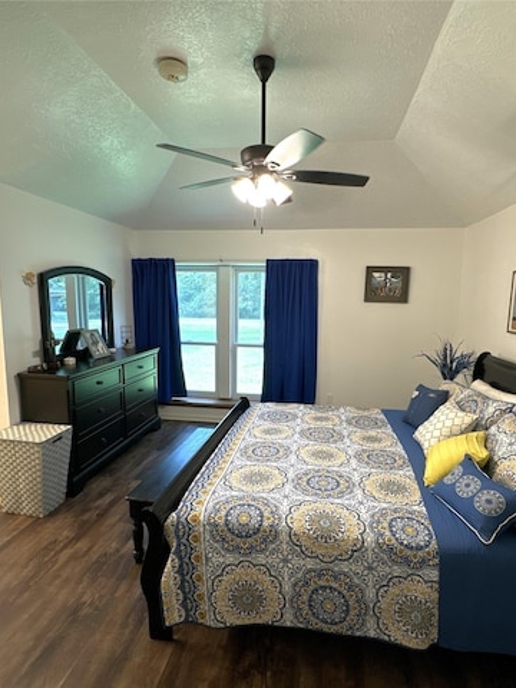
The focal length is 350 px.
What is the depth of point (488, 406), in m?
2.301
